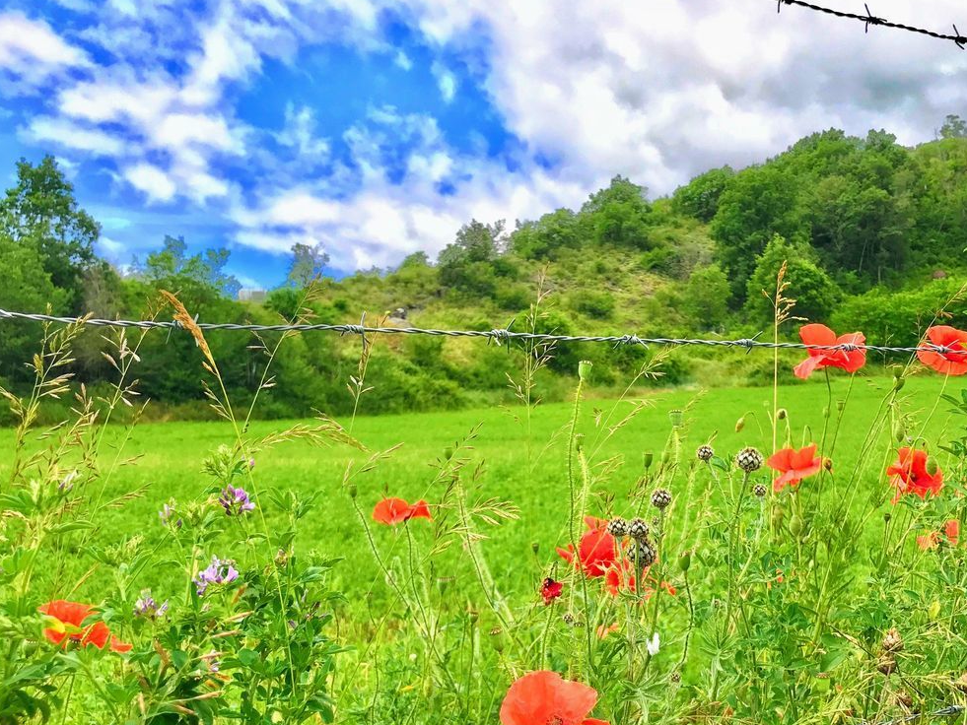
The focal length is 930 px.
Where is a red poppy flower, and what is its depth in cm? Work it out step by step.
Position in the image: (550, 707)
Opposite edges: (504, 701), (608, 722)
Apparent span = sqrt((608 - 504)**2 + (722 - 701)**2) = 106 px
Physical span ~ 7.0 cm
Distance from the camera = focal length * physical span / apparent span = 930 * 7.0 / 106 = 61.4 cm
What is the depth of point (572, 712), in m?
0.606
